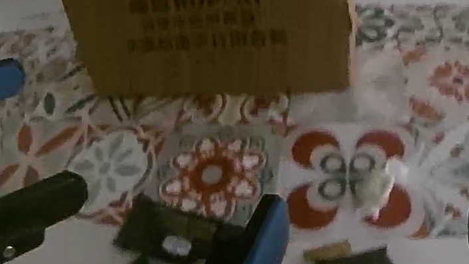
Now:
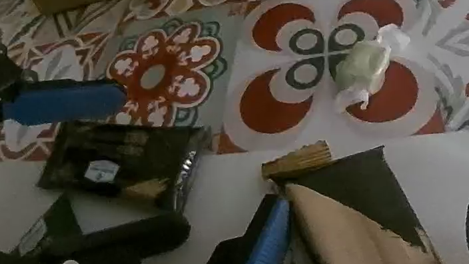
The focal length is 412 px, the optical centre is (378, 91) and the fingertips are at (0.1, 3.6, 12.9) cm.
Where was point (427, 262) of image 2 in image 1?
out of view
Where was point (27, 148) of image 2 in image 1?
[97, 213]
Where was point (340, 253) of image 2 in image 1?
out of view
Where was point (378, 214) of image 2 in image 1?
out of view
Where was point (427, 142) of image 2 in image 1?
[416, 243]
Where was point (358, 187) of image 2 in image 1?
out of view
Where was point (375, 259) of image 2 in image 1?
out of view
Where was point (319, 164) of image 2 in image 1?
[344, 255]
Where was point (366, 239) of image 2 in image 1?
out of view
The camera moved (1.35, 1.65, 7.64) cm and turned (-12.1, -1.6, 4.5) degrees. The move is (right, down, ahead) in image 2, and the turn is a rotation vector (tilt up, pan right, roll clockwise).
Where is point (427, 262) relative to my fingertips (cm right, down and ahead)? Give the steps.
Match in image 1: out of view, so can't triangulate
Depth by eye ≈ 11.1 cm
Right of the camera ≈ 1.4 cm
Down from the camera ≈ 4.9 cm
Offset = (right, down, depth) − fingertips = (1.4, 4.9, 11.1) − (0.1, 3.6, 12.9) = (1.3, 1.3, -1.8) cm
Between the fingers? yes
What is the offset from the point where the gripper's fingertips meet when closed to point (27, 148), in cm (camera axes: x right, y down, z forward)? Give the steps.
Match in image 1: (97, 213)
Lens distortion: too large to triangulate
Depth by eye ≈ 16.1 cm
Right of the camera ≈ -19.1 cm
Down from the camera ≈ 3.1 cm
Offset = (right, down, depth) − fingertips = (-19.1, 3.1, 16.1) − (0.1, 3.6, 12.9) = (-19.2, -0.5, 3.2) cm
Between the fingers? no
